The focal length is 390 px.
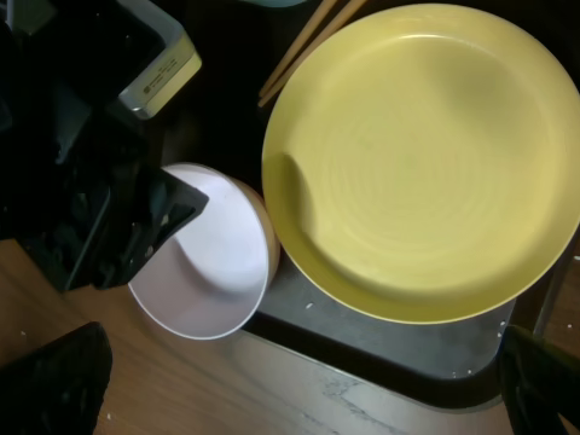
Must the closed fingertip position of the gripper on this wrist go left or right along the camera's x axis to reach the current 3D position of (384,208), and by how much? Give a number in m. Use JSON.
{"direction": "right", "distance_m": 0.060}

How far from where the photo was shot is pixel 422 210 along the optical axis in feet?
0.804

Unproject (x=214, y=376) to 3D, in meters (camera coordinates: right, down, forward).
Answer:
(-0.063, 0.133, 0.330)

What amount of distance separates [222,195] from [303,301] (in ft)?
0.322

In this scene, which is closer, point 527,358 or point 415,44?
point 527,358

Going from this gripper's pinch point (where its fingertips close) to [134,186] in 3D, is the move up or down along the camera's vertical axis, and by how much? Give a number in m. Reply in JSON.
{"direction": "up", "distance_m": 0.048}

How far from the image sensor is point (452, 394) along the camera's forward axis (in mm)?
249

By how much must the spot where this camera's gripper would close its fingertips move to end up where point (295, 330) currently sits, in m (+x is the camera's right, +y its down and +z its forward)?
(0.002, 0.050, 0.197)

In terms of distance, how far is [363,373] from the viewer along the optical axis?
0.271 metres

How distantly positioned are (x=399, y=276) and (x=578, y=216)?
0.341 feet

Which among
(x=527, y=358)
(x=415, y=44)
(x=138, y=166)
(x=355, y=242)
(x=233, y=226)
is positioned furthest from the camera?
(x=233, y=226)

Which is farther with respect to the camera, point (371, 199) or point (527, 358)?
point (371, 199)

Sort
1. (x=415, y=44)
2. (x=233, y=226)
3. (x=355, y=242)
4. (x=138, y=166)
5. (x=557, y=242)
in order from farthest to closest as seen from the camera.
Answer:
1. (x=233, y=226)
2. (x=355, y=242)
3. (x=415, y=44)
4. (x=557, y=242)
5. (x=138, y=166)

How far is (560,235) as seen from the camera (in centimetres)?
20.7

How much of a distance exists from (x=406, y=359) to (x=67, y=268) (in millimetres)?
212

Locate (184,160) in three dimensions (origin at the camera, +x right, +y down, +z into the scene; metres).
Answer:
(-0.083, -0.045, 0.309)

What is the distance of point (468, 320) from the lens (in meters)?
0.245

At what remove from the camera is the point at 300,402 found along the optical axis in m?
0.302

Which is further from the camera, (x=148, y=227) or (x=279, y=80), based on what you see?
(x=279, y=80)

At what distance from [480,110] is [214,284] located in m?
0.222

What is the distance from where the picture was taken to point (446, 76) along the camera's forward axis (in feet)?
0.756

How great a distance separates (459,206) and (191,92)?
20.9 cm

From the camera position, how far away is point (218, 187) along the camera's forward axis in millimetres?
286

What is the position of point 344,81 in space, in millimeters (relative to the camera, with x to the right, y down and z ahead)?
(35, -87, 250)

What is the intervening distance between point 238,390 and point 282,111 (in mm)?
225

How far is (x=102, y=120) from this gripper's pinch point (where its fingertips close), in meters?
0.131

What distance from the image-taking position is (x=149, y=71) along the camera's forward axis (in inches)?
6.48
